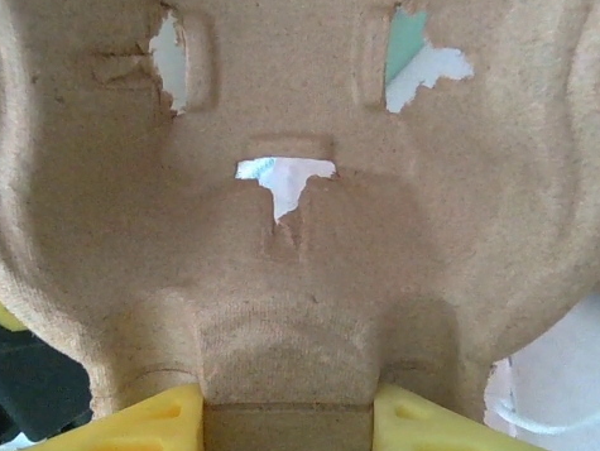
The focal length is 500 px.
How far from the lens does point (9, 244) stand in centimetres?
7.5

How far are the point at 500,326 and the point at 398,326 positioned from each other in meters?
0.017

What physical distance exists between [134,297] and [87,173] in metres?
0.023

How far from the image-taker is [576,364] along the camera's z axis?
42.5cm

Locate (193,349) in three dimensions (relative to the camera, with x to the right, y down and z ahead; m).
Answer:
(-0.019, 0.022, 0.087)

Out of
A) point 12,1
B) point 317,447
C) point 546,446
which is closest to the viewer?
point 12,1

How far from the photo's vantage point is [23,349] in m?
0.136

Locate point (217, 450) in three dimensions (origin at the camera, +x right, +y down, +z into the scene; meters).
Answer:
(-0.014, 0.039, 0.085)

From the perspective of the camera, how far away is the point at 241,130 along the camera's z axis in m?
0.108

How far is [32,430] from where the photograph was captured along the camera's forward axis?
157 mm

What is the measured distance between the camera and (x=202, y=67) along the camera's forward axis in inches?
3.97

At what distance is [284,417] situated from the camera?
0.085m

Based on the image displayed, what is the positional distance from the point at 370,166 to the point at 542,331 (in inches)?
1.90

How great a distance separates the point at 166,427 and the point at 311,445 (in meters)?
0.028

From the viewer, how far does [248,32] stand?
0.340ft

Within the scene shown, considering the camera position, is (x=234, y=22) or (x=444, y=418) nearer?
(x=444, y=418)

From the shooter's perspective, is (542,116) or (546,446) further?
(546,446)

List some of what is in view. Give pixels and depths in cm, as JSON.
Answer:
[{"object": "brown cardboard cup carrier", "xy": [284, 121], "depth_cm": 11.1}]
